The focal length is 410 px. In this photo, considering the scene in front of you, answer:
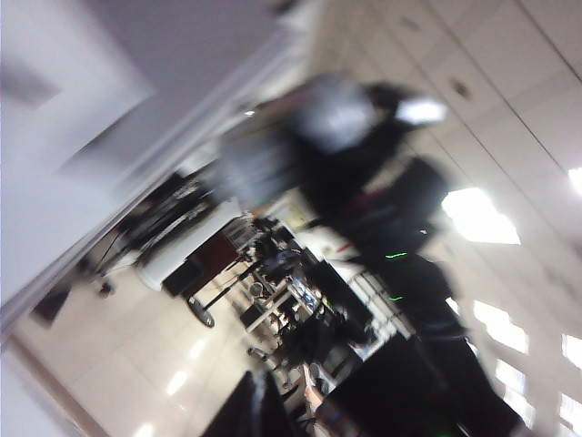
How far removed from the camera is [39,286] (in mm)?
893

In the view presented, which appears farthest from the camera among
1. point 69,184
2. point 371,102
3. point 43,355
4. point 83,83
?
point 43,355

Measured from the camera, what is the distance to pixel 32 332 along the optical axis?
193.8 centimetres

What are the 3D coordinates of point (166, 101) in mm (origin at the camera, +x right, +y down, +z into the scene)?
(-286, -256, 899)

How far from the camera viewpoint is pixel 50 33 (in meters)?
0.570

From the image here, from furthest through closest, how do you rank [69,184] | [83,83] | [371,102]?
[69,184] → [83,83] → [371,102]

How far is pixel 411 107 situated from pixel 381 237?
0.389 feet

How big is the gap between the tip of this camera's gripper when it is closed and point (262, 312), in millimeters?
3429

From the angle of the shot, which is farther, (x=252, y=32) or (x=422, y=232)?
(x=252, y=32)

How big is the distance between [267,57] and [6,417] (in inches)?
30.89

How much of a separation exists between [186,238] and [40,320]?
84.5 cm

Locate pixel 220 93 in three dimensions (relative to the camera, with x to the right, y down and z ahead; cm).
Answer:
(-17.2, -27.7, 90.9)

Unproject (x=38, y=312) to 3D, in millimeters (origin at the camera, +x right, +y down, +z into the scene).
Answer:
(-1283, 460, 2046)

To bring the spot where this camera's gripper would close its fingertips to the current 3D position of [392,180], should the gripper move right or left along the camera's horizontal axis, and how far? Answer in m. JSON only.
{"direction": "right", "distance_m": 0.098}

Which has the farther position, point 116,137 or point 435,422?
point 116,137

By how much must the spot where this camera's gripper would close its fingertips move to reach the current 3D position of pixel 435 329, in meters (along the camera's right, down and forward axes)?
(0.151, 0.076, 0.335)

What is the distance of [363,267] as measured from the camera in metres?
0.401

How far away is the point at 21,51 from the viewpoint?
0.558m

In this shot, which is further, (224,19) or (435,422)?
(224,19)

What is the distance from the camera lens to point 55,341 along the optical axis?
6.597 feet

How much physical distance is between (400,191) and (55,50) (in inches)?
21.50

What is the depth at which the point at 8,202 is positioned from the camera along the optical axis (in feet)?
2.900

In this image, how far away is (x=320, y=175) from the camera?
0.318 metres

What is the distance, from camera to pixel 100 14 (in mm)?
890

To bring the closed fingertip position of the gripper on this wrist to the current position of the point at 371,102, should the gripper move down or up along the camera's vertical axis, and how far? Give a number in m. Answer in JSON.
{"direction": "up", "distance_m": 0.138}

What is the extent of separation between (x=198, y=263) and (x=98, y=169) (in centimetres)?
206.3

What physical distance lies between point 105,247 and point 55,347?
57.4 cm
